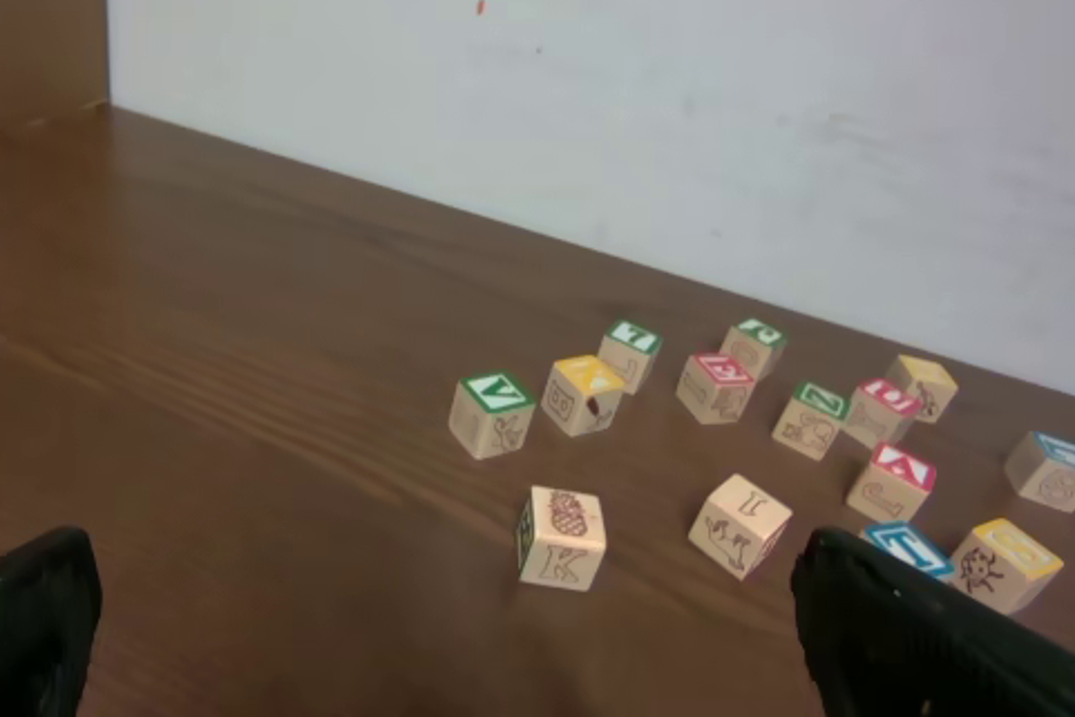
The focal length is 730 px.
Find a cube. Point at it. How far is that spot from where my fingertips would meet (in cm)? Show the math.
Where the fingertips would meet: at (433, 573), depth: about 9.5 cm
Cube: at (562, 519), depth: about 30.0 cm
Ahead = object depth - fingertip depth = 30.0 - 9.5 = 20.5 cm
Right of the fingertips: about 5.1 cm
Down from the fingertips: about 5.0 cm
Total distance = sqrt(ahead^2 + right^2 + down^2) = sqrt(20.5^2 + 5.1^2 + 5.0^2) = 21.7 cm
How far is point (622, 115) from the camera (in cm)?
57.0
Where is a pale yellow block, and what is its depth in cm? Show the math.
Position in the image: (919, 378)
Edges: (904, 355), (944, 411)
Span in the image = sqrt((944 - 904)^2 + (411 - 355)^2) = 69 px
True span: about 4.3 cm
Distance = focal length * true span / span in the image = 730 * 4.3 / 69 = 45.5 cm
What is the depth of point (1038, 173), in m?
0.499
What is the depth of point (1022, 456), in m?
0.433
